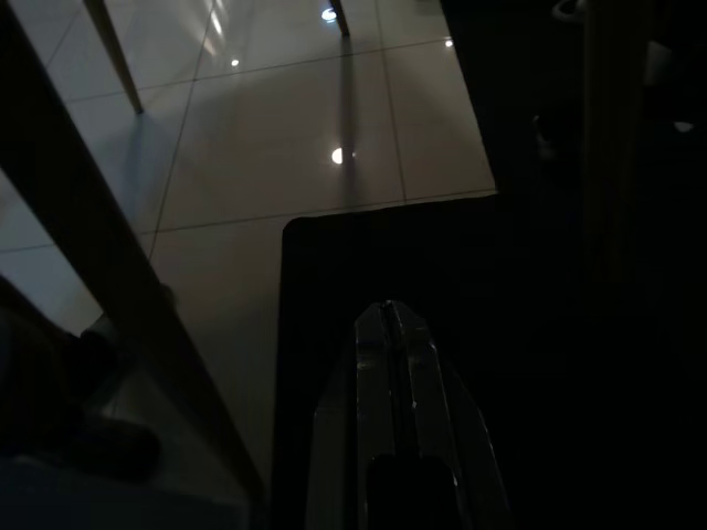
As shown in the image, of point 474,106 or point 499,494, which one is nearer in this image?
point 499,494

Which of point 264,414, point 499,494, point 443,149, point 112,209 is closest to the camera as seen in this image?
point 499,494

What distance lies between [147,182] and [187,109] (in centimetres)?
26.9

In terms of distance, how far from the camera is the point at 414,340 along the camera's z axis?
0.089 m

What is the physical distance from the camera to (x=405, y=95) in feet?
3.588

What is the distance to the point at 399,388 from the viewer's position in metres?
0.079

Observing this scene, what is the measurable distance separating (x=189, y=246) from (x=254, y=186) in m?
0.191

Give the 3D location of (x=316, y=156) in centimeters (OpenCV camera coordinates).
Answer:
(-9.2, -24.2, 100.9)

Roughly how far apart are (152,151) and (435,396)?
118.3cm

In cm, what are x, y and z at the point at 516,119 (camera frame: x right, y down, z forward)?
(34.5, -31.3, 97.5)

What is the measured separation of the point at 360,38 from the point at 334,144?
45.9 cm

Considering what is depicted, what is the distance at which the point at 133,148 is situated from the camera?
43.88 inches

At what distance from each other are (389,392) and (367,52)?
1.302 m

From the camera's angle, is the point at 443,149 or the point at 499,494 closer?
the point at 499,494

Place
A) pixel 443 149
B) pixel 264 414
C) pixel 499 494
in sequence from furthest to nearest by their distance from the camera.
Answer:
pixel 443 149 > pixel 264 414 > pixel 499 494

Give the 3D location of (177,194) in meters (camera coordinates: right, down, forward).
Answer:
(-0.400, -0.154, 0.997)

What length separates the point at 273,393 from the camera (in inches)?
28.08

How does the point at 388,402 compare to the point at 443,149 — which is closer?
the point at 388,402

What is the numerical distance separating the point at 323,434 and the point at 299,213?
857 millimetres

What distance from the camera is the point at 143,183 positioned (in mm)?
1031

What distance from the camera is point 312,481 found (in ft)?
0.229

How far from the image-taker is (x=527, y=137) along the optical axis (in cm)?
94.1

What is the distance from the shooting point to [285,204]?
36.84 inches
